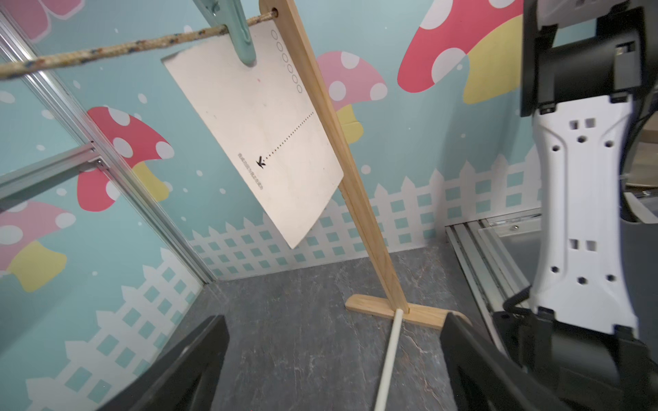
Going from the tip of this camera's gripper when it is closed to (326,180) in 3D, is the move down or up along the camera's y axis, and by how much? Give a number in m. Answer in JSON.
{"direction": "up", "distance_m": 0.068}

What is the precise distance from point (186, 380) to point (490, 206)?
0.595m

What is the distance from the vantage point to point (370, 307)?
0.443m

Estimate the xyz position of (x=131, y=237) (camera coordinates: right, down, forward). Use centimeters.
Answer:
(-50.8, 9.0, 57.8)

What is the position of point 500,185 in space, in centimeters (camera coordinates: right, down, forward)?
(35.5, -2.8, 48.5)

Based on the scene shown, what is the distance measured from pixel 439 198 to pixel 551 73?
31.4 centimetres

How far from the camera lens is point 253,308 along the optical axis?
560 millimetres

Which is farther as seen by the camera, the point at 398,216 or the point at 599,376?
the point at 398,216

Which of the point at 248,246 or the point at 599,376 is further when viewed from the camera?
the point at 248,246

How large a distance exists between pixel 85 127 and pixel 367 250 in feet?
2.184

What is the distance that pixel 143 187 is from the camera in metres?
0.595

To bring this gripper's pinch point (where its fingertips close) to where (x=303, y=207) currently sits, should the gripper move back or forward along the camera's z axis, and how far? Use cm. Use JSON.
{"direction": "forward", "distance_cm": 10.3}

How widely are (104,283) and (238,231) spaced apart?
29.4 cm

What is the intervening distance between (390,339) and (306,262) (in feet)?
1.130

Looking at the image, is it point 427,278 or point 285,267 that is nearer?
point 427,278

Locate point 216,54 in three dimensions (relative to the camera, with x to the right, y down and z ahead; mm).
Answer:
(-70, -82, 139)

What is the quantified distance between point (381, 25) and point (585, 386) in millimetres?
469

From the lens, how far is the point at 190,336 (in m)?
0.079

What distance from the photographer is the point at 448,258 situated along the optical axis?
0.484 meters

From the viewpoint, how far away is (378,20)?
1.199 feet

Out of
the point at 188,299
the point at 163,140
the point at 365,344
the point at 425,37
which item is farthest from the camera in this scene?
the point at 188,299

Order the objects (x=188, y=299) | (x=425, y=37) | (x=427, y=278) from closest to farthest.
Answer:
(x=425, y=37) → (x=427, y=278) → (x=188, y=299)

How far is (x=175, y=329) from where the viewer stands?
1.939 feet

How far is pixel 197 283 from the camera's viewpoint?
723 mm

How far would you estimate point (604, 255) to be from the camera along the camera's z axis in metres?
0.196

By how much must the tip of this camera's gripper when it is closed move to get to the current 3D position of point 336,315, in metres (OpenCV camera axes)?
(0.009, 0.172, 0.374)

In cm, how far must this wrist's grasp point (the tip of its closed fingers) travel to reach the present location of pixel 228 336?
4.7
